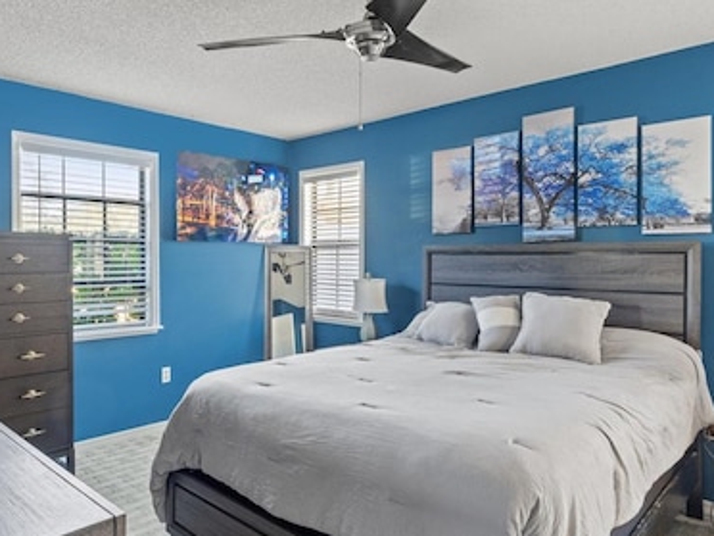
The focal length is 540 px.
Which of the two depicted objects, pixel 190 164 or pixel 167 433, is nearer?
pixel 167 433

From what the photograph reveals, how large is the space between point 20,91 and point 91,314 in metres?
1.64

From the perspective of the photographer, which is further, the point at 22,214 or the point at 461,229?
the point at 461,229

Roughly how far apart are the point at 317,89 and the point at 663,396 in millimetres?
2804

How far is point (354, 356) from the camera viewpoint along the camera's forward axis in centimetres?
313

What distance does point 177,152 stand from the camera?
4.47m

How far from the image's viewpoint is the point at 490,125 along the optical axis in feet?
13.5

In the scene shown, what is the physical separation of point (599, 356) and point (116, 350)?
3351 mm

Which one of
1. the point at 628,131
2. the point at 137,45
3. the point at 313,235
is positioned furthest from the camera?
the point at 313,235

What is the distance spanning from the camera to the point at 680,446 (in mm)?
2588

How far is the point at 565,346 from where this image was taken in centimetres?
312

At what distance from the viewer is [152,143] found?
430 cm

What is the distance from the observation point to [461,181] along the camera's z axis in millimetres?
4268

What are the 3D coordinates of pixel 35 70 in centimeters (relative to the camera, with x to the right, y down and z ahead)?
(-205, -126, 327)

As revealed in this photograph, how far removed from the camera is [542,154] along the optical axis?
3855 millimetres

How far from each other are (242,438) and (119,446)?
2.27 metres

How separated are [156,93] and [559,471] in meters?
3.52

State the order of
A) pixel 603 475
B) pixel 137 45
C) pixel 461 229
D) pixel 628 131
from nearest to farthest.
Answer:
pixel 603 475 < pixel 137 45 < pixel 628 131 < pixel 461 229

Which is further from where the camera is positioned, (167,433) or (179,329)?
(179,329)

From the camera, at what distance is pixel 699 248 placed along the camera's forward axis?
10.6 ft

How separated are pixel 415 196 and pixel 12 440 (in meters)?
3.81

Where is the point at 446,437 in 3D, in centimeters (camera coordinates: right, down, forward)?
(27, 54, 173)

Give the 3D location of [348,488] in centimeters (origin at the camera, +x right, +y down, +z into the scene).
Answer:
(-4, 72, 174)
